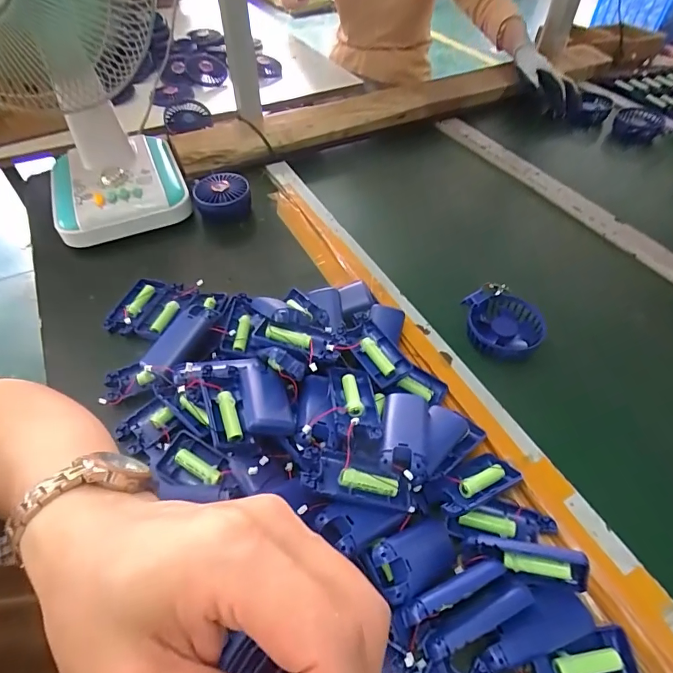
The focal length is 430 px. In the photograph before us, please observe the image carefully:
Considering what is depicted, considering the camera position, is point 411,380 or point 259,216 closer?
point 411,380

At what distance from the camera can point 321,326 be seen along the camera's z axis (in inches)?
18.94

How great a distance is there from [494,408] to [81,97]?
0.585 metres

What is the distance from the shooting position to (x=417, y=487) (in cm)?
39.5

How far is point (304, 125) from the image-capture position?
0.766 metres

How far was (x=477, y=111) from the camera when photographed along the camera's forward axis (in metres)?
0.913

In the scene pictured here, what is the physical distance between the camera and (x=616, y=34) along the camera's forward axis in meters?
0.967

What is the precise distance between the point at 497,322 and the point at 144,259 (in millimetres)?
523

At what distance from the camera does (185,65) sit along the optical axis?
84.5 centimetres

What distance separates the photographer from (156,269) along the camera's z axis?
670mm

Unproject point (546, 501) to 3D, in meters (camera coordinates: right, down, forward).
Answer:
(0.195, 0.154, 0.398)

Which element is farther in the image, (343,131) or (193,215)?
(343,131)

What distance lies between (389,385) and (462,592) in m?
0.192

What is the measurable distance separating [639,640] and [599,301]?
477 millimetres

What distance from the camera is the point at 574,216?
690mm

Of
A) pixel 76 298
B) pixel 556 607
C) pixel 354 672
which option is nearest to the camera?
pixel 354 672

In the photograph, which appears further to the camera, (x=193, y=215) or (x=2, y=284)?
(x=2, y=284)

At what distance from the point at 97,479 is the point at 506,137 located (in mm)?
1063

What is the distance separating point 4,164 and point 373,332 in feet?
2.271

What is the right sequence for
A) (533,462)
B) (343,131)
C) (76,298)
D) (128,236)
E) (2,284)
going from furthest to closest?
(2,284) > (343,131) > (128,236) > (76,298) > (533,462)

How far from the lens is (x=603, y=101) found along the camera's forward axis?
2.750 ft

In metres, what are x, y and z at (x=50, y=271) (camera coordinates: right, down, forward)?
(-0.407, -0.093, 0.609)

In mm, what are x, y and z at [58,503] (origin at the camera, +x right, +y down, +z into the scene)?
(-110, 66, 170)
